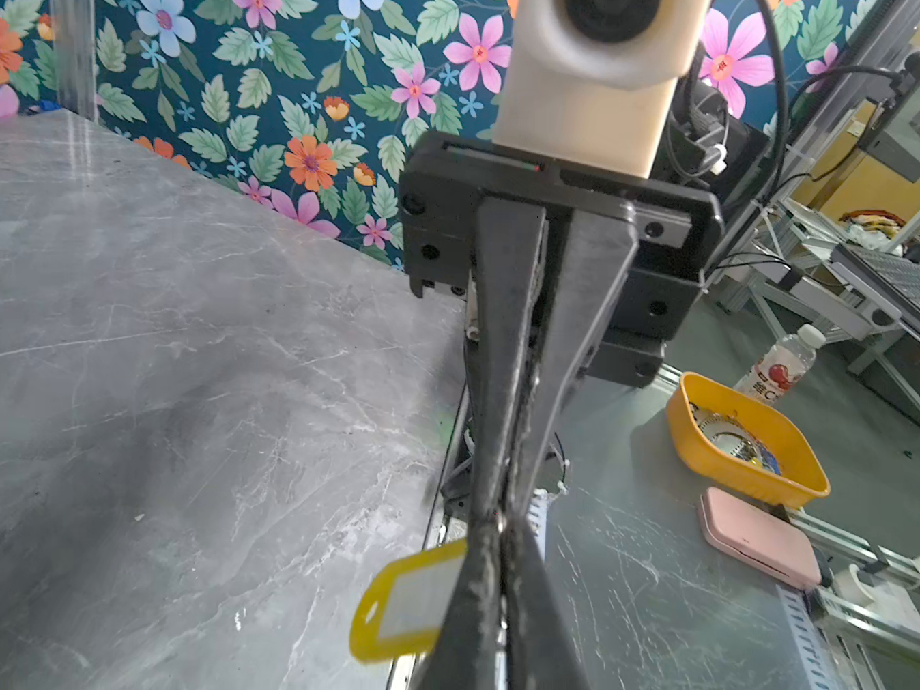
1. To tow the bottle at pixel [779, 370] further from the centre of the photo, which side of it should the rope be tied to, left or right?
right
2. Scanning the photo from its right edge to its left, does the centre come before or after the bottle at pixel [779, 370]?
after
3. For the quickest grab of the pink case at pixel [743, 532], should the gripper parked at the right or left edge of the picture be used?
right
